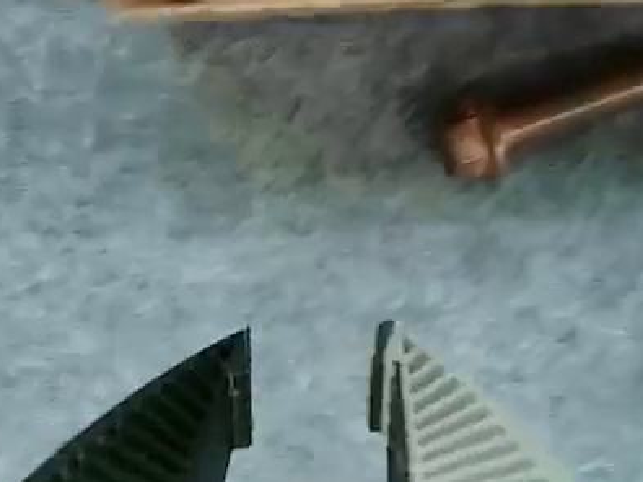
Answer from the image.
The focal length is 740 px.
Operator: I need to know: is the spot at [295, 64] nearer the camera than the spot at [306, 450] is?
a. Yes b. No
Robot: a. Yes
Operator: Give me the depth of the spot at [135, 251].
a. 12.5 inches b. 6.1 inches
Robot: b. 6.1 inches
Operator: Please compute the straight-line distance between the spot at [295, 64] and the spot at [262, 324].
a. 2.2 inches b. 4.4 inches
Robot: a. 2.2 inches
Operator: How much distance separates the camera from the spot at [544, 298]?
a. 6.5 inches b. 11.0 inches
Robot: a. 6.5 inches
